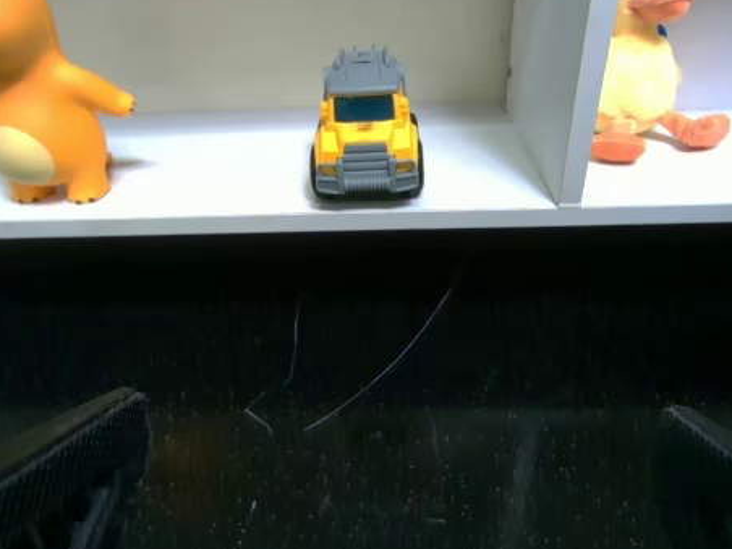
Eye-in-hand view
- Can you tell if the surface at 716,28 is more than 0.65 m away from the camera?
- No
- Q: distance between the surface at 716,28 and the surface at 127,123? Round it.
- 0.46 m
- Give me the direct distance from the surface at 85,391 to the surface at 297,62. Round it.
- 0.29 m
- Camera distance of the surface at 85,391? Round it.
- 0.32 m
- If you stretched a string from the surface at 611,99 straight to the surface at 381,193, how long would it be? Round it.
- 0.17 m
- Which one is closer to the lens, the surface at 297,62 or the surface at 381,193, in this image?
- The surface at 381,193
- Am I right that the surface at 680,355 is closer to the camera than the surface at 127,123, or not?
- Yes
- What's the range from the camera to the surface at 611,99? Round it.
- 0.33 m
